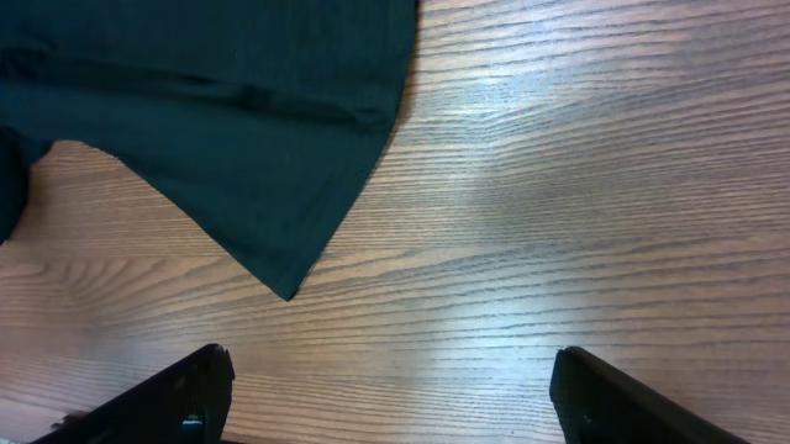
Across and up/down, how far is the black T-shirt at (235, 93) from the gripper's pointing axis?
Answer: left: 12.6 cm; up: 3.2 cm
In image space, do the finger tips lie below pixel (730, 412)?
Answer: no
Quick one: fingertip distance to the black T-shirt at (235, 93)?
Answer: 29.0 cm
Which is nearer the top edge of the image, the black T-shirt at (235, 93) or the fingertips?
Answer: the black T-shirt at (235, 93)
